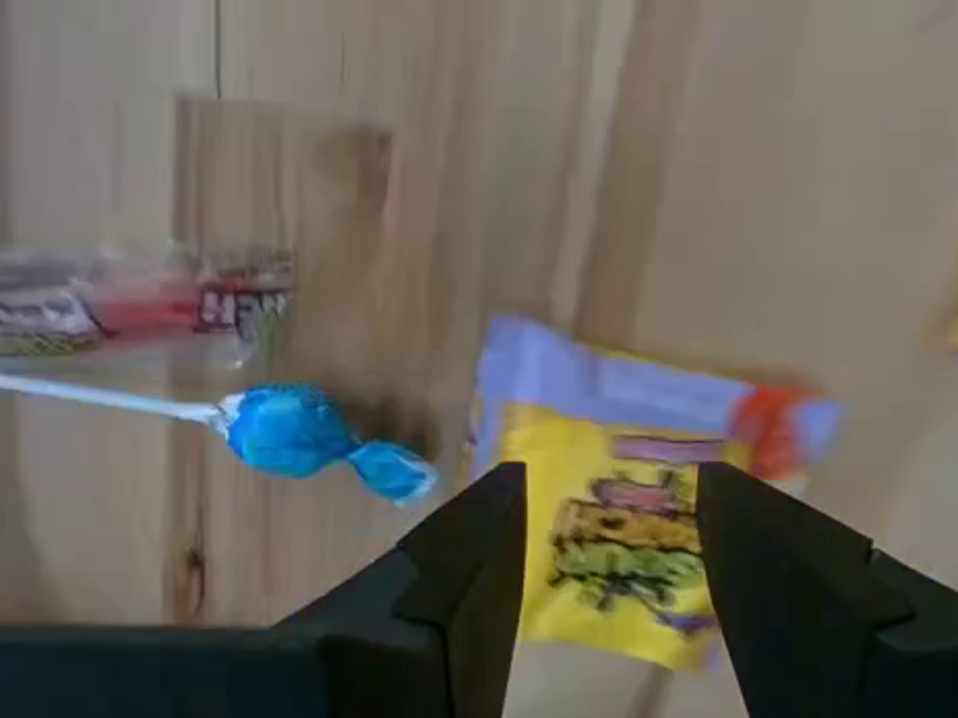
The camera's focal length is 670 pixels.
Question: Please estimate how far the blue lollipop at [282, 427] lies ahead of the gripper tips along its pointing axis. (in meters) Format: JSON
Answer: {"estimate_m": 0.029}

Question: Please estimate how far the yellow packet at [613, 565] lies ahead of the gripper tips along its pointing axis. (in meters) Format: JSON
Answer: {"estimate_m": 0.044}

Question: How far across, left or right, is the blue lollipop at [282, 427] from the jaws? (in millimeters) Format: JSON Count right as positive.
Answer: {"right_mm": -68}

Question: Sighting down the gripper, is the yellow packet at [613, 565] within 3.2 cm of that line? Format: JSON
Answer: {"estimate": false}

